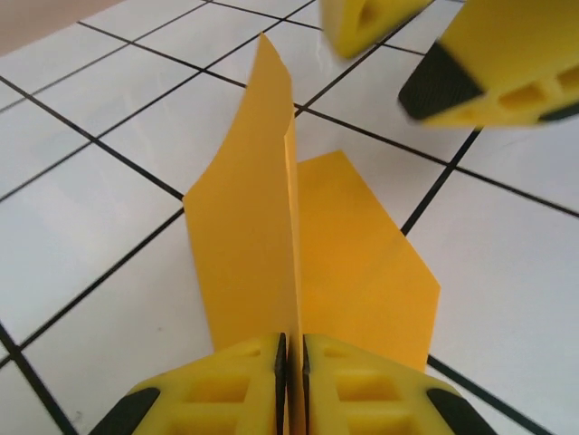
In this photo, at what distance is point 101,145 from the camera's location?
23.3 centimetres

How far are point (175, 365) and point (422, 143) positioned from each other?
0.556ft

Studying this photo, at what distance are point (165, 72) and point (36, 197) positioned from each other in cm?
14.0

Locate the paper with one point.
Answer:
(253,226)

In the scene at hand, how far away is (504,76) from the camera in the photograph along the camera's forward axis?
91mm

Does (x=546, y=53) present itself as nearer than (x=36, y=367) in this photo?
Yes

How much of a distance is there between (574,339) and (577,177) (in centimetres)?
8.9

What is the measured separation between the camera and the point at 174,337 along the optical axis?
146 millimetres

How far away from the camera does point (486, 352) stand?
0.428 ft

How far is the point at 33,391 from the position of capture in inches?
5.45

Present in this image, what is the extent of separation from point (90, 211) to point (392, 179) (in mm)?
165

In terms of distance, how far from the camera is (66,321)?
15.6 cm

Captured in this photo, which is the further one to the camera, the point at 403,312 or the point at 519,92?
the point at 403,312

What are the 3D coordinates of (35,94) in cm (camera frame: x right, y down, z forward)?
(-20.2, -10.0, 28.4)

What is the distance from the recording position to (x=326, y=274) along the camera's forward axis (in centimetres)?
15.7

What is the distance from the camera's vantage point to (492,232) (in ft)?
0.53

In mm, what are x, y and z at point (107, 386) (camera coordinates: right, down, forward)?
(-70, 64, 137)

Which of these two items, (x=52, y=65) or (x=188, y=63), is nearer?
(x=188, y=63)
